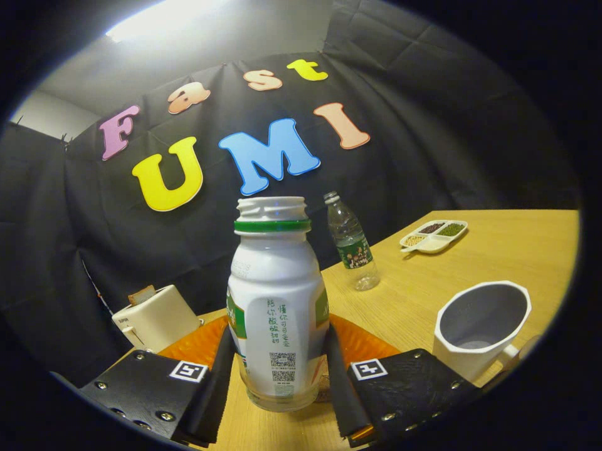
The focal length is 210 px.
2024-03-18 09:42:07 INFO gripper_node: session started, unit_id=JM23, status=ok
Range to the cream box seen at (154, 319)? Reply in plain English.
Relative to the camera, the cream box seen at (154, 319) sits at a depth of 26.8 cm.
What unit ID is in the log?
The unit ID in the log is JM23.
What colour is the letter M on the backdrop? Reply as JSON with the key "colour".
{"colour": "blue"}
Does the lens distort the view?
Yes, it's a fisheye view with curved, dark edges.
Where along the depth axis is the divided dish seen at (433, 237), counting from the camera? Reply in plain English.
The distance between the lens and the divided dish seen at (433, 237) is 46.2 cm.
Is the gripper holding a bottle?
Yes, a white bottle is between its fingers.
